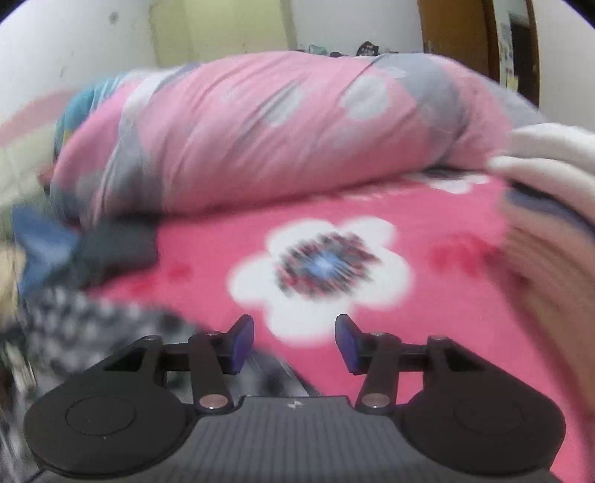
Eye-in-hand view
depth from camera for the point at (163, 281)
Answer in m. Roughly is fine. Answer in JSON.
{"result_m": 0.41}
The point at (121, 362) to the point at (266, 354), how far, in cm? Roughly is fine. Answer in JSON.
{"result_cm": 23}
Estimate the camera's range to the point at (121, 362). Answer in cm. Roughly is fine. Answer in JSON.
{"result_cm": 7}
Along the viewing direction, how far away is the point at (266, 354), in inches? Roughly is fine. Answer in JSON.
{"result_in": 11}
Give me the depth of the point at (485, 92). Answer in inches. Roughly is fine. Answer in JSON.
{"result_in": 18}
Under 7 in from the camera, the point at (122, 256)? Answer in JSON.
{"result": false}
